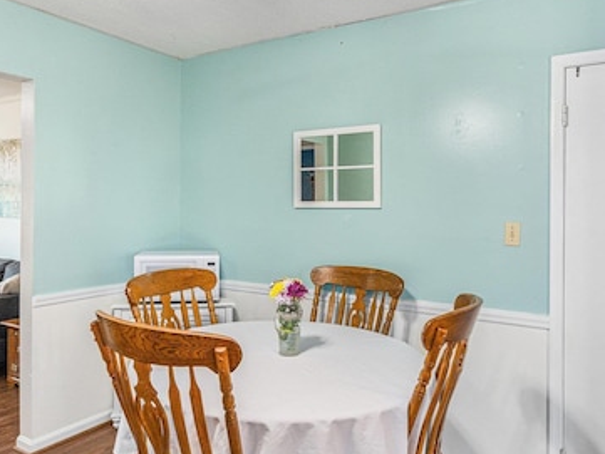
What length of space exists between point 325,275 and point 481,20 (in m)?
1.51

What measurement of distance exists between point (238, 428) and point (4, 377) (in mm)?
3493

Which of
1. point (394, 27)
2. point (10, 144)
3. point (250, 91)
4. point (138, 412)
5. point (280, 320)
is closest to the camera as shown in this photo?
point (138, 412)

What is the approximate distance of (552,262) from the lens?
7.54 feet

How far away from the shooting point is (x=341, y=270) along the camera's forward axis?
2680 mm

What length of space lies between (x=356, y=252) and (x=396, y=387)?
4.31 ft

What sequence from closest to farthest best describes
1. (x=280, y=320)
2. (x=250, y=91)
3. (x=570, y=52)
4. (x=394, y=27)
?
(x=280, y=320) → (x=570, y=52) → (x=394, y=27) → (x=250, y=91)

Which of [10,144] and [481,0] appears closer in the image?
[481,0]

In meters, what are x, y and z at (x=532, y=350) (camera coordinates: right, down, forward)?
(1.07, 0.58, 2.35)

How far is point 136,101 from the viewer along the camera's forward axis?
3.23 m

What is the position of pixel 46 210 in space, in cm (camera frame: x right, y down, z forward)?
(-144, -9, 271)

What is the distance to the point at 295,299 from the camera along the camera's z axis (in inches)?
72.8

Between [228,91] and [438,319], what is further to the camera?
[228,91]

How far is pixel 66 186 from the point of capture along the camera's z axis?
281cm

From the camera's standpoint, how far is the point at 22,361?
8.89ft

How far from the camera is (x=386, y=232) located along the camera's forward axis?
2.73 meters

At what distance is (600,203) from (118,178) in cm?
266

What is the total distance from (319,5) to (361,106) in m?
0.58

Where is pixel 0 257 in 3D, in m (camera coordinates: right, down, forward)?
(-3.13, 0.31, 4.99)

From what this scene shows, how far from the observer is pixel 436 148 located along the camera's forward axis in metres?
2.58

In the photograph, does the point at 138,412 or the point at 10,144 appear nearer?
the point at 138,412

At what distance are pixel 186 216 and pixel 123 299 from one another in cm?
74

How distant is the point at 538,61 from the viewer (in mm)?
2331
